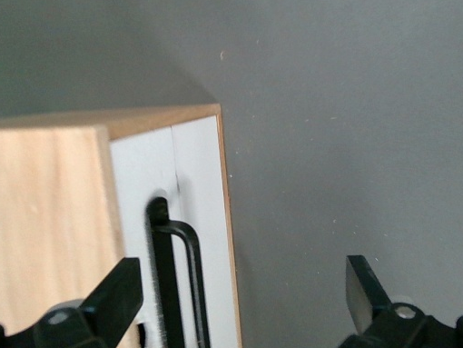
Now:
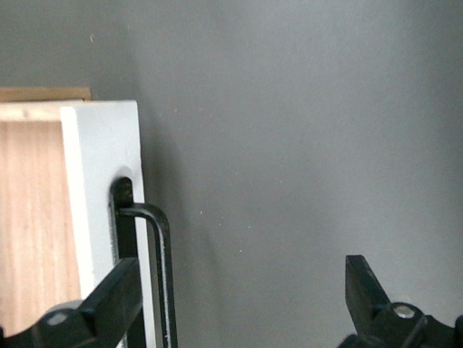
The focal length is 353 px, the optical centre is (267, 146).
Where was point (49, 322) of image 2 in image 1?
on the gripper
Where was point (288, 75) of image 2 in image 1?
[428, 79]
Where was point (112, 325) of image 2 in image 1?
on the gripper
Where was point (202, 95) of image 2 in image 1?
[335, 105]
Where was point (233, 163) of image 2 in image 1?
[368, 171]
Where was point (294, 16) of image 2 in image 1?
[434, 18]
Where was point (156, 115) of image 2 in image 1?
[287, 127]
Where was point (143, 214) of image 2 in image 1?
moved
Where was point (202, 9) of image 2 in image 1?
[334, 18]
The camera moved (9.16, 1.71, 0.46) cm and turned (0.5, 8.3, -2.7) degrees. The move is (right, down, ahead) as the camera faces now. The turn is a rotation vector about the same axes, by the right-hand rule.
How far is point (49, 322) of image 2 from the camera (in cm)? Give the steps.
Match in image 1: it moves with the camera, so can't triangulate
Depth by eye: about 10.4 cm
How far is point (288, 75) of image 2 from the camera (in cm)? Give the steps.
Match in image 1: (428, 79)
Lens distortion: small
With the camera's turn undone = (428, 79) rotated by (-0.5, -8.3, 2.7) degrees = (372, 92)
Shift in x = 372 - 288 = 84 px
Pixels from centre = 372 - 267 = 105 px
Depth = (focal length * move right - pixels from centre * move ahead) / shift = (353 * 9.16 - 105 * 0.46) / 84 = (3233.48 - 48.3) / 84 = 3185.18 / 84 = 37.9 cm
